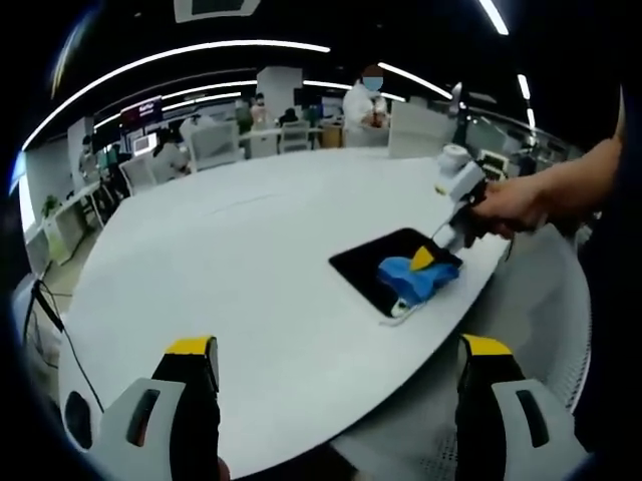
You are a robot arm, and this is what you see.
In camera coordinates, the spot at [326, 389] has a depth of 19.0 cm.
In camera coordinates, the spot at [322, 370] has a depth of 21.0 cm.
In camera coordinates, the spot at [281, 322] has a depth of 26.4 cm.
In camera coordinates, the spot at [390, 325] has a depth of 26.2 cm.
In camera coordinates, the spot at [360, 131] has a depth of 158.3 cm.
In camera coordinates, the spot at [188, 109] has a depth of 370.3 cm.
